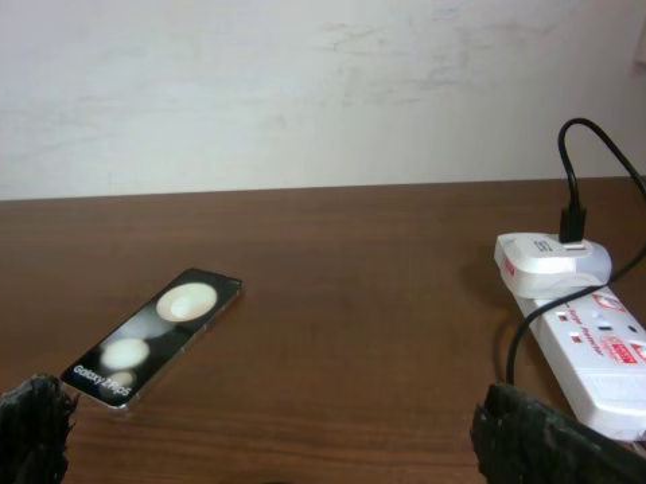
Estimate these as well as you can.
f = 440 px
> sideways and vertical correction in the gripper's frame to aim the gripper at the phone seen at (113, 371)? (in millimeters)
Left by 127 mm, down by 161 mm.
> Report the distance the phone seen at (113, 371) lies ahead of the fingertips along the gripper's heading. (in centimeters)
19.1 cm.
